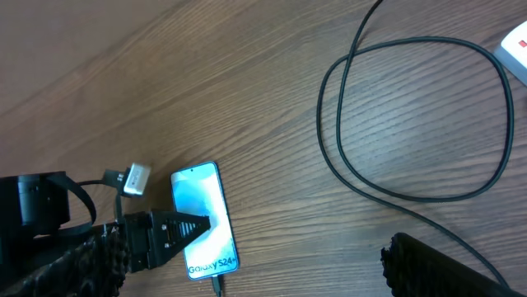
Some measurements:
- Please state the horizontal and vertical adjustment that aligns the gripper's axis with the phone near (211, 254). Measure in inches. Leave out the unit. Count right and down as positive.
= (-2.9, 9.1)
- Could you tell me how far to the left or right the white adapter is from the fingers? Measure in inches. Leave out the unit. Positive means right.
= 9.6
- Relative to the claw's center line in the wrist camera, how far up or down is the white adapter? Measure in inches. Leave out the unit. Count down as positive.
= -1.9
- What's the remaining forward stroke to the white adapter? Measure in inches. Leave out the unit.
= 8.1
